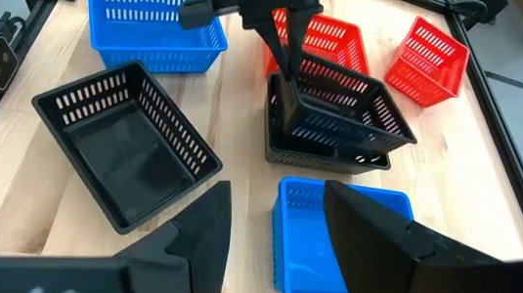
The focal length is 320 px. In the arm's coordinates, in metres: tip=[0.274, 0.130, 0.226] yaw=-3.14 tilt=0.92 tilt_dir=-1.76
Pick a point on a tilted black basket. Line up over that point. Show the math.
Tilted black basket: at (348, 107)
Going straight down, the gripper lands at: (201, 279)
Error right in the picture ≈ 0.179 m
Error up in the picture ≈ 0.220 m
Picture right, in the arm's axes = (cos(yaw), sin(yaw)) = (cos(-3.14), sin(-3.14)) = (-1.000, -0.002)
Picture up, in the arm's axes = (-sin(yaw), cos(yaw)) = (0.002, -1.000)
Move = error right × picture right + error up × picture up = 0.179 × (-1.000, -0.002) + 0.220 × (0.002, -1.000) = (-0.179, -0.220) m
New position = tip + move = (0.274, 0.130) + (-0.179, -0.220) = (0.095, -0.090) m
Distance to move = √((-0.179)² + (-0.220)²) = 0.284 m
Lined up before the move (within 0.02 m)? 0.284 ≥ 0.02, so no
